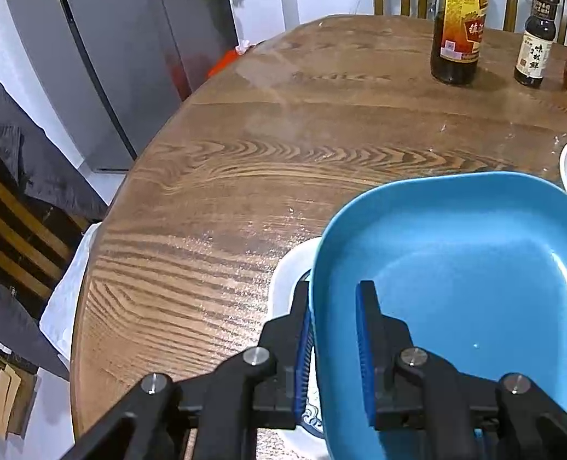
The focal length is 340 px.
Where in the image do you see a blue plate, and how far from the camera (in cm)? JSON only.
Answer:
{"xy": [470, 281], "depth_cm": 12.0}

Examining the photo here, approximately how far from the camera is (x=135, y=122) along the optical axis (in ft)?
4.181

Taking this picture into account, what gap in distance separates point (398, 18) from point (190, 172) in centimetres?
48.6

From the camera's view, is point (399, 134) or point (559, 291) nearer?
point (559, 291)

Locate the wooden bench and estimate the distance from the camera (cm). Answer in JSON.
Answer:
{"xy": [240, 178], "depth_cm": 32.0}

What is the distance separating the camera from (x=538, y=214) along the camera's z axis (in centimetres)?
11.3

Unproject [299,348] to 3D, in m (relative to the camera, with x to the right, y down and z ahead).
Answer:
(0.003, 0.032, 0.087)

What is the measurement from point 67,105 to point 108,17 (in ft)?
2.021

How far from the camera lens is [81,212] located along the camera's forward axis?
2.595ft

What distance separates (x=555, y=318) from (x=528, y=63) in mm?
398

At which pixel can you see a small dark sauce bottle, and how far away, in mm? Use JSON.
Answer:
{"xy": [538, 35], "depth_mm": 279}

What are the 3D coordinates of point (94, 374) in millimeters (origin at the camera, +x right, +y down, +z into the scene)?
(-160, 118, 227)

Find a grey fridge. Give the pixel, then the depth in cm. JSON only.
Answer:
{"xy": [109, 3], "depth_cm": 82.6}

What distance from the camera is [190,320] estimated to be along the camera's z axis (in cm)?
24.3

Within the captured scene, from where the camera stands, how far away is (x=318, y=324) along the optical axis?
0.361 ft

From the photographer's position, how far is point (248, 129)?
36.3 centimetres

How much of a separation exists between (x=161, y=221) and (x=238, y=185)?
3.27 inches

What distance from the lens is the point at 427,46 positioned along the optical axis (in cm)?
43.1

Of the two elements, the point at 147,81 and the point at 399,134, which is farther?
the point at 147,81

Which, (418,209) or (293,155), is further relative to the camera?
(293,155)

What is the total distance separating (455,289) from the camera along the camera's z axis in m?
0.120
